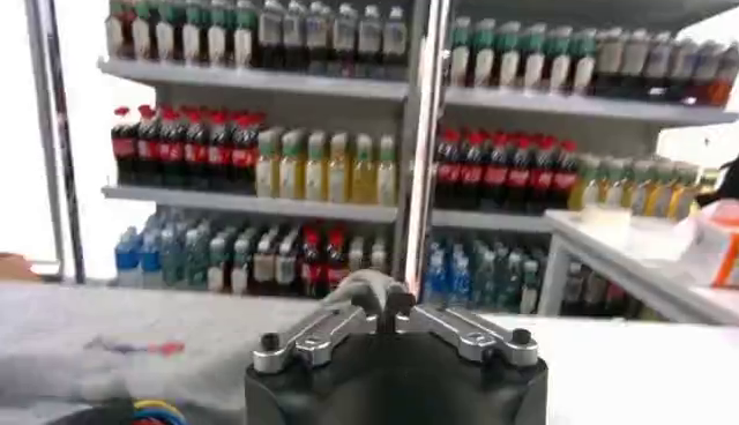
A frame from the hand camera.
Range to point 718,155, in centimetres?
The depth is 121.1 centimetres.
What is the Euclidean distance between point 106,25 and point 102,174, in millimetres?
Close to 928 millimetres.
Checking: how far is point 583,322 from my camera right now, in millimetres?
I'd say 409 millimetres.
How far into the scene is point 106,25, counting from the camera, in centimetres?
Looks like 106.1 centimetres.
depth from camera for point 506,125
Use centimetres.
Roughly 140.4 centimetres.
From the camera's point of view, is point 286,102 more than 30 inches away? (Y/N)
Y
